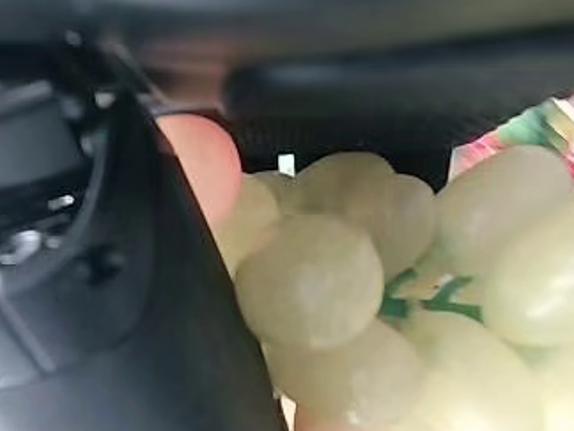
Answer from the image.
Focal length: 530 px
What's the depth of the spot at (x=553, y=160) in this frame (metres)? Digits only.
0.104
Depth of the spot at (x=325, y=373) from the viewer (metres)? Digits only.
0.083
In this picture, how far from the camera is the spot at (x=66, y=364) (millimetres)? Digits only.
51
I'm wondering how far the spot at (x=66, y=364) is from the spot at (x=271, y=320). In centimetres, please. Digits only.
3.3
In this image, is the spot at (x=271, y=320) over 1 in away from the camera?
Yes
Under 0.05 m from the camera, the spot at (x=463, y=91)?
No
